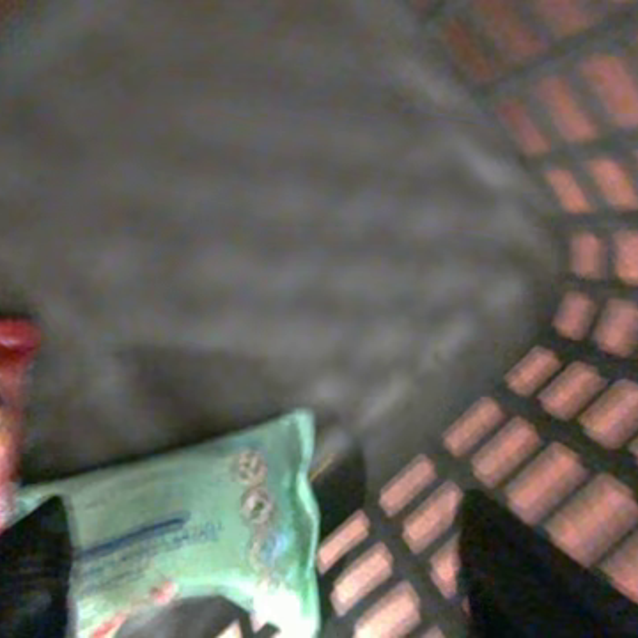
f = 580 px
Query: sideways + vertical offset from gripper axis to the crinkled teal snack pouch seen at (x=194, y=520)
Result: Left by 3.0 centimeters, down by 10.0 centimeters.
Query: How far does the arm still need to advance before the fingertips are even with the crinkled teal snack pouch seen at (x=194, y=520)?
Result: 10.0 centimeters.
